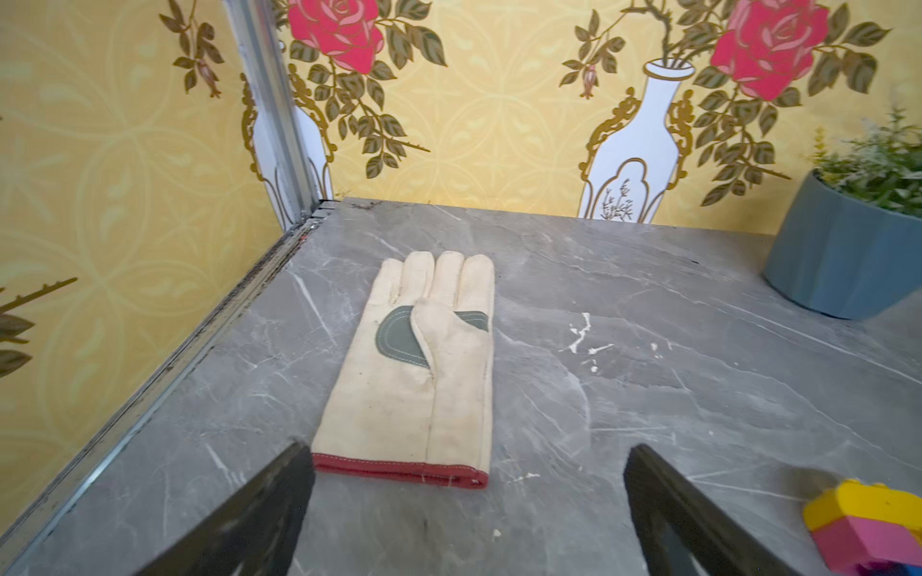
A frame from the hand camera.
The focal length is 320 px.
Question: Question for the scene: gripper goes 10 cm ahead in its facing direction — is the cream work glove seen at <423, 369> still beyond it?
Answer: yep

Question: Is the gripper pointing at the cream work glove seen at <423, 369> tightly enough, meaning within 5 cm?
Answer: nope

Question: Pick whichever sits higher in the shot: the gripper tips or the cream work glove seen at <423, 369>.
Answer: the cream work glove seen at <423, 369>

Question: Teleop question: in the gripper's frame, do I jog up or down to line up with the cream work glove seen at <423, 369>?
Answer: down

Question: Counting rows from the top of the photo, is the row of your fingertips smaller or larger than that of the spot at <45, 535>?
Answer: smaller

